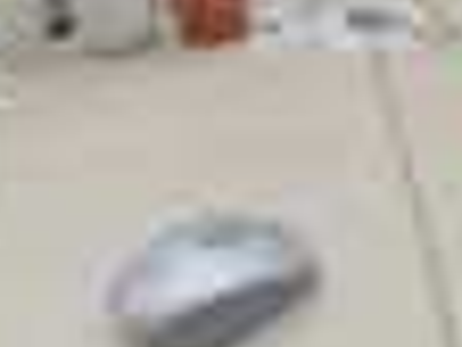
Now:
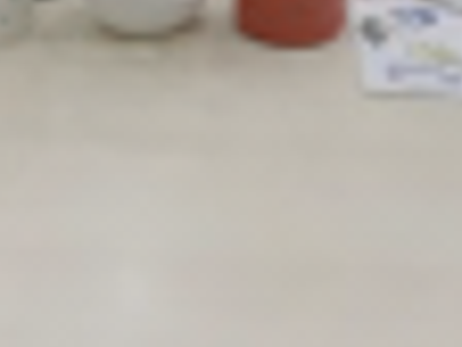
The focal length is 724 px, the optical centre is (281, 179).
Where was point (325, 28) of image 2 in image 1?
[237, 29]
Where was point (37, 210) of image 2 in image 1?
[54, 145]
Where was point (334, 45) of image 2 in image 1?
[246, 39]
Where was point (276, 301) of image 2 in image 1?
[183, 166]
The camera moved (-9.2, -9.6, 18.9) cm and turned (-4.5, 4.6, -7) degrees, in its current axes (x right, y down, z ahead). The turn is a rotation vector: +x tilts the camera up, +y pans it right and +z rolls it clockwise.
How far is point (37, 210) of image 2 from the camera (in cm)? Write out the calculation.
Match in image 1: (54, 145)
Lens distortion: too large to triangulate
Depth by eye ≈ 28.6 cm
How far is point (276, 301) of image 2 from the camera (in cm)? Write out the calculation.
Match in image 1: (183, 166)
Lens distortion: small
Corrected for the turn = (183, 166) rotated by (4.5, -4.6, 7) degrees = (128, 93)
Shift in y = 93 - 301 = -208 px
Pixels from centre = 93 - 179 = -86 px
Depth = (focal length · move down - pixels from centre · move ahead) / shift = (724 · (-9.6) - (-86) · 18.9) / (-208) = (-6950.4 - (-1625.4)) / (-208) = -5325 / (-208) = 25.6 cm
